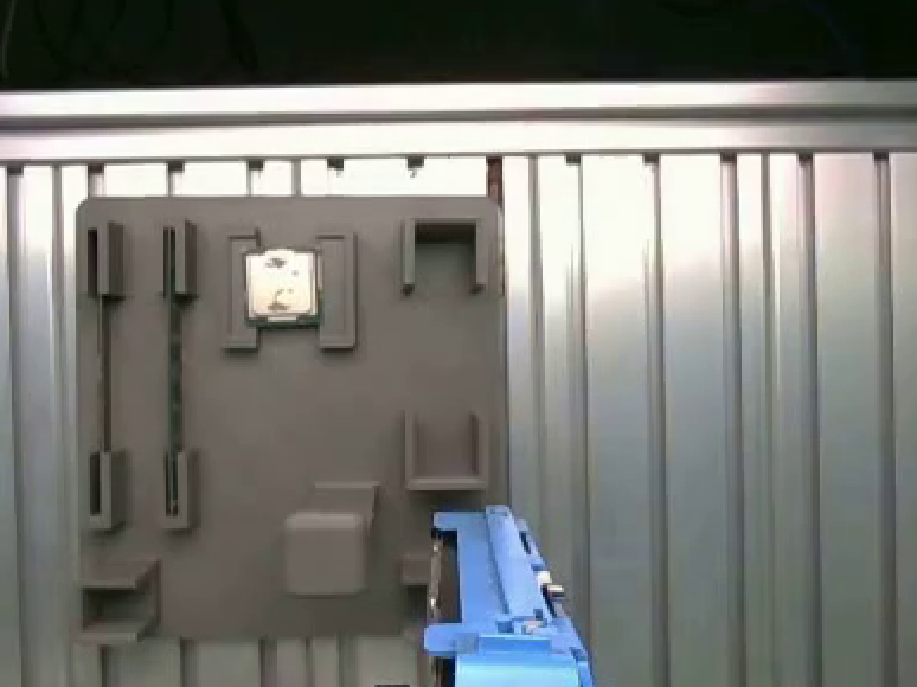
Q1. the depth at the disk in centimeters?
A1. 12.7 cm

Q2. the grey fixture plate how wide
(Unit: centimeters)
A2. 21.0 cm

Q3. distance camera the ribbed metal table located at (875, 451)
(Unit: centimeters)
A3. 47.5 cm

